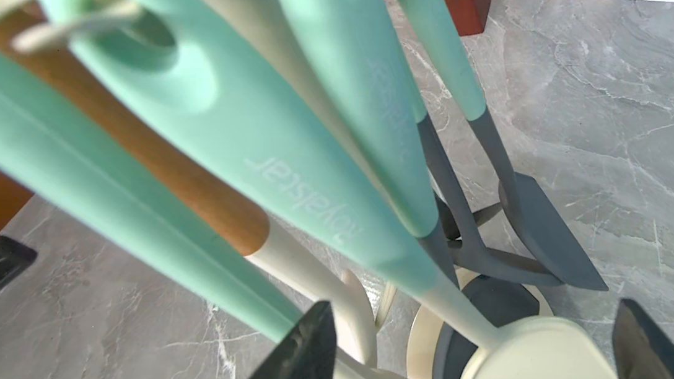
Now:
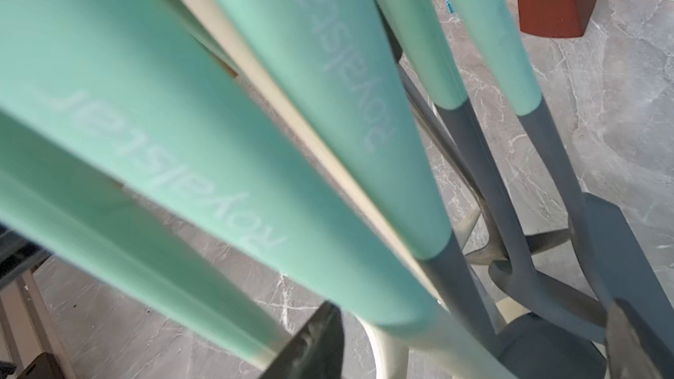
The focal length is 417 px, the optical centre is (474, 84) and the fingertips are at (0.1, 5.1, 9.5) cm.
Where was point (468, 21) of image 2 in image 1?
[437, 63]
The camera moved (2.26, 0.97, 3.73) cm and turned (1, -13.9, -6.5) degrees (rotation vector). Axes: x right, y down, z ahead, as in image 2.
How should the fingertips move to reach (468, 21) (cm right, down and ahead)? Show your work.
Same point in image 1: (437, 63)
Lens distortion: small
With the camera's turn undone = (437, 63) rotated by (-1, 13.9, 6.5) degrees = (541, 72)
Disparity in x = 541 − 468 = 73 px
Pixels from centre = 541 − 474 = 67 px
Depth = (focal length × move right − pixels from centre × move ahead) ÷ disparity = (417 × 2.26 − 67 × 3.73) ÷ 73 = (942.42 − 249.91) ÷ 73 = 692.51 ÷ 73 = 9.5 cm
Right of the camera = (x − centre x) × depth ÷ focal length = (468 − 474) × 9.5 ÷ 417 = -0.1 cm
Down from the camera = (y − centre y) × depth ÷ focal length = (21 − 84) × 9.5 ÷ 417 = -1.4 cm
Offset = (right, down, depth) − fingertips = (-0.1, -1.4, 9.5) − (0.1, 5.1, 9.5) = (-0.2, -6.5, 0.0) cm
Between the fingers? no
